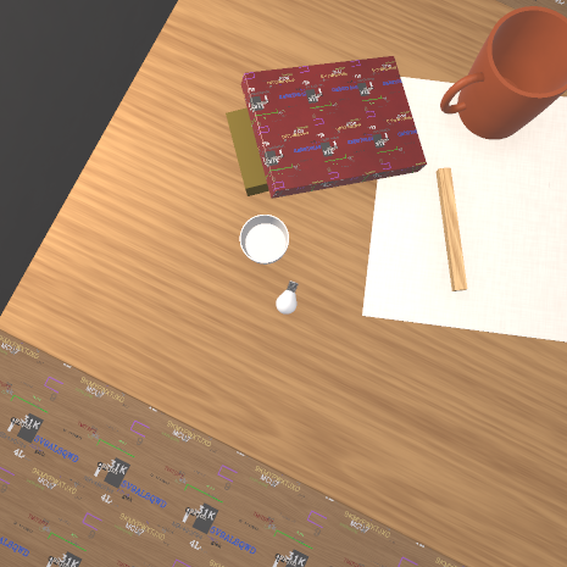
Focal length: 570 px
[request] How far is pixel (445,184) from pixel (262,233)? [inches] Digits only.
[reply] 8.9
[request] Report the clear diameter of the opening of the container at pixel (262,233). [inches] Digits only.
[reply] 2.1
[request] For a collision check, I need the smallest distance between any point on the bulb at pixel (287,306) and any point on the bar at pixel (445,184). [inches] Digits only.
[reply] 7.1
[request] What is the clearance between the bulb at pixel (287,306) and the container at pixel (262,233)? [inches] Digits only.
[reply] 1.1
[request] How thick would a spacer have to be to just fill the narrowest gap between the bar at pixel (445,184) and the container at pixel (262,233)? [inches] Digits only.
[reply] 7.4
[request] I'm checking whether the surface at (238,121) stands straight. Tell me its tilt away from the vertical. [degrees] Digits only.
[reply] 90
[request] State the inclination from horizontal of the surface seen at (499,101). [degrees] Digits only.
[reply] 88
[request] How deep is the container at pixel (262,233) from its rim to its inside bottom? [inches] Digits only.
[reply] 1.1
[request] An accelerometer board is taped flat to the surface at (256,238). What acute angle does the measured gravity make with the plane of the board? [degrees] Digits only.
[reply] 90
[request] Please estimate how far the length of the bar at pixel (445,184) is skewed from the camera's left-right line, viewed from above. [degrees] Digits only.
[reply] 85
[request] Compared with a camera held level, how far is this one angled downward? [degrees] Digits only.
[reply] 83
